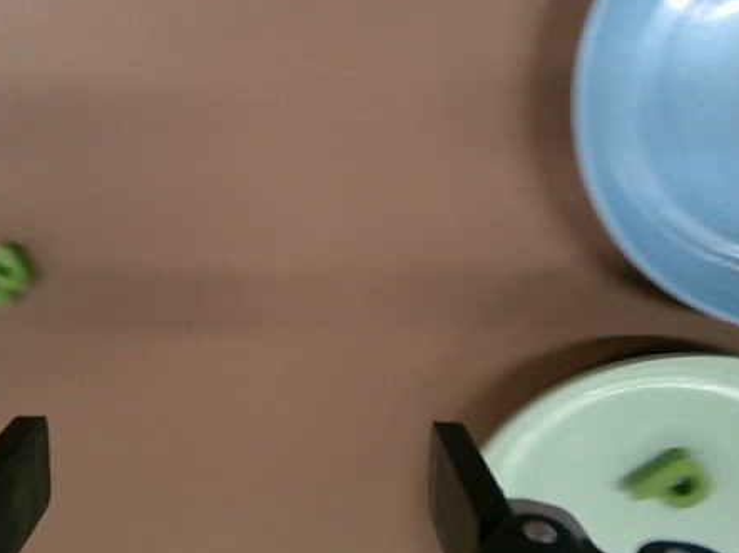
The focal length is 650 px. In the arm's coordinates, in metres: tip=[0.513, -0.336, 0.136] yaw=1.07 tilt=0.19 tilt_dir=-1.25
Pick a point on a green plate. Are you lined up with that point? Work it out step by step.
Green plate: pixel (570, 451)
Going straight down, the gripper lands at: (296, 278)
Gap right in the image ≈ 0.125 m
Gap up in the image ≈ -0.078 m
Image right, in the arm's axes = (cos(yaw), sin(yaw)) = (cos(1.07), sin(1.07)) = (0.480, 0.877)
Image up, in the arm's axes = (-sin(yaw), cos(yaw)) = (-0.877, 0.480)
Move = gap right × image right + gap up × image up = 0.125 × (0.480, 0.877) + (-0.078) × (-0.877, 0.480) = (0.128, 0.072) m
New position = tip + move = (0.513, -0.336) + (0.128, 0.072) = (0.641, -0.264) m
Length of the move = √(0.128² + 0.072²) = 0.147 m
Lined up (within 0.02 m)? 0.147 ≥ 0.02, so no
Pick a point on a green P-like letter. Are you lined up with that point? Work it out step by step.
Green P-like letter: pixel (674, 480)
Going straight down, the gripper lands at: (296, 278)
Gap right in the image ≈ 0.167 m
Gap up in the image ≈ -0.086 m
Image right, in the arm's axes = (cos(yaw), sin(yaw)) = (cos(1.07), sin(1.07)) = (0.480, 0.877)
Image up, in the arm's axes = (-sin(yaw), cos(yaw)) = (-0.877, 0.480)
Move = gap right × image right + gap up × image up = 0.167 × (0.480, 0.877) + (-0.086) × (-0.877, 0.480) = (0.156, 0.105) m
New position = tip + move = (0.513, -0.336) + (0.156, 0.105) = (0.669, -0.231) m
Length of the move = √(0.156² + 0.105²) = 0.188 m
Lined up (within 0.02 m)? 0.188 ≥ 0.02, so no
